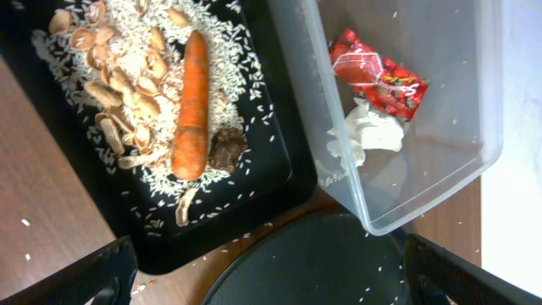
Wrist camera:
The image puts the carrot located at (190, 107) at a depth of 23.4 cm.
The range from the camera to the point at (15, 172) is 22.0 cm.
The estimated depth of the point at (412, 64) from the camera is 34.4 cm.
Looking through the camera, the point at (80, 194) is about 24.0 cm away.
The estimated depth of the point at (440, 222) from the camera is 44.0 cm.
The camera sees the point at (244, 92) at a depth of 27.2 cm.
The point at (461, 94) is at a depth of 39.0 cm.
